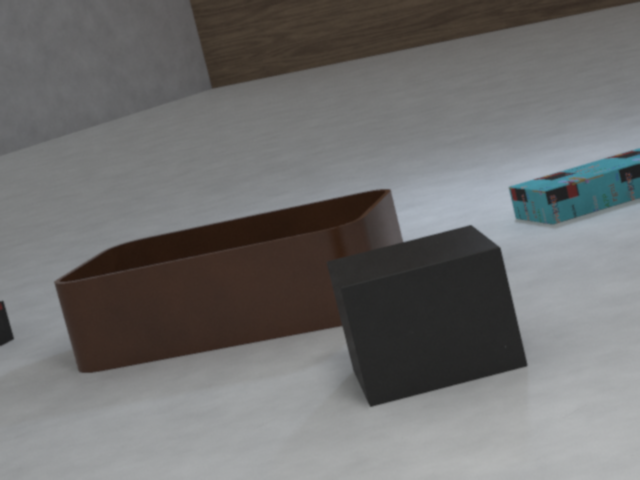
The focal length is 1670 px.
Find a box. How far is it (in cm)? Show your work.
Location: (427, 314)
Opposite edges: (345, 335), (510, 292)
Size in the image = sqrt((510 - 345)^2 + (335 - 292)^2) = 171 px
Actual size: about 12.7 cm
Depth = focal length * actual size / size in the image = 1670 * 12.7 / 171 = 124.0 cm
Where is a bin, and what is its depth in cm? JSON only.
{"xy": [219, 282], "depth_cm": 151.4}
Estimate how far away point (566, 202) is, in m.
1.74
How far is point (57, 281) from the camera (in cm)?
157.4
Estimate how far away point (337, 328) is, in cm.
149.2
